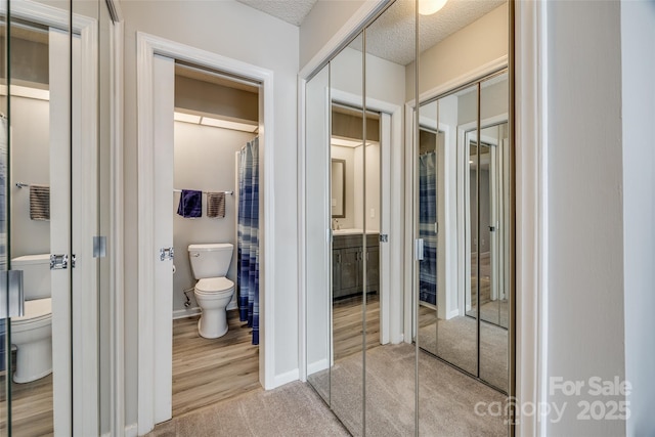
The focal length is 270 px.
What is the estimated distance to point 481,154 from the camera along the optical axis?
3.35 feet

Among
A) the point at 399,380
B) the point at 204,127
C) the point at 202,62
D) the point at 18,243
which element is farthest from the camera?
the point at 204,127

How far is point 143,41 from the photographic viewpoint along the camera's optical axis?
5.16 feet

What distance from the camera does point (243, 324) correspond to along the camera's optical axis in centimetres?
312

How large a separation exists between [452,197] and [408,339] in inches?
27.7

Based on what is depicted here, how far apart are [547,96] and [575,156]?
18cm

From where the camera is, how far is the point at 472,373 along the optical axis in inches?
42.4

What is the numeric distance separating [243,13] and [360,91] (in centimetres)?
104

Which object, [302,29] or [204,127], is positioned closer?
[302,29]

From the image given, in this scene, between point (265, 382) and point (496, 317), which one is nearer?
point (496, 317)

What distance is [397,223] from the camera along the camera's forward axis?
1401 mm

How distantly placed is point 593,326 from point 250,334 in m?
2.83

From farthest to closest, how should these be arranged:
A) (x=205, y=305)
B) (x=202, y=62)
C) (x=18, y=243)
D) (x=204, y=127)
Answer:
(x=204, y=127)
(x=205, y=305)
(x=202, y=62)
(x=18, y=243)

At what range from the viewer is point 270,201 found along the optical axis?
196 centimetres

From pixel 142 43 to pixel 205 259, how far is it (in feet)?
7.24

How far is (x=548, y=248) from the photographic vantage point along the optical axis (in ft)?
2.43

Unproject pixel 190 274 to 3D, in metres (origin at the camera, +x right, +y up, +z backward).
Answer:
(-1.66, -0.69, -3.31)

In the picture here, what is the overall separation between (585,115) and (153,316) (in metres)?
2.10

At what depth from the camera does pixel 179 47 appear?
5.49ft

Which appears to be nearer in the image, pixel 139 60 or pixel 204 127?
pixel 139 60

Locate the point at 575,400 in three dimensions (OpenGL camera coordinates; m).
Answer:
(0.64, -0.47, -0.70)

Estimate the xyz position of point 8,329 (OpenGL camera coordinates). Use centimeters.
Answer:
(-85, -29, -72)

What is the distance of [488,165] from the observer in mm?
993
